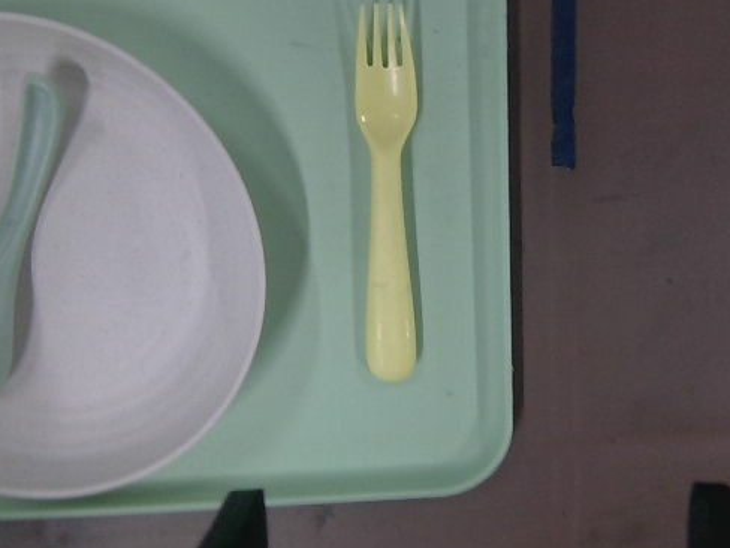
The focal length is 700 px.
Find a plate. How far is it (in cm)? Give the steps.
Position in the image: (141, 303)
Endpoints: (103, 41), (103, 490)
Span in the image = 490 - 41 = 449 px
True span ~ 19.1 cm
Distance from the camera = focal length * true span / span in the image = 700 * 19.1 / 449 = 29.8 cm
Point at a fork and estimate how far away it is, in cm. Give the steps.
Position in the image: (386, 98)
Endpoints: (385, 5), (385, 379)
Span in the image = 379 - 5 = 374 px
True span ~ 16.1 cm
Distance from the camera = focal length * true span / span in the image = 700 * 16.1 / 374 = 30.1 cm
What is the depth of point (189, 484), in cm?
32.9
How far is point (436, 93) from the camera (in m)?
0.292
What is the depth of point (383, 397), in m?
0.321
